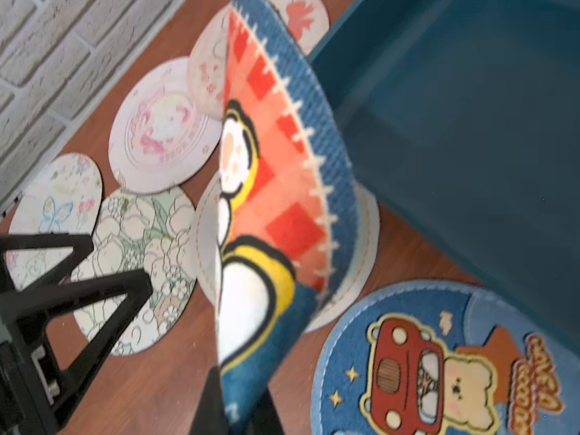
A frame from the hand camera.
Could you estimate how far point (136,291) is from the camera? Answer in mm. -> about 206 mm
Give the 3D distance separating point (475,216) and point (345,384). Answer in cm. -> about 14.9 cm
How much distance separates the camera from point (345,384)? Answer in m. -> about 0.278 m
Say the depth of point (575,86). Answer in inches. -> about 10.9 in
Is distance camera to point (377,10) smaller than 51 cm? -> yes
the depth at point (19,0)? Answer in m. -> about 0.386 m
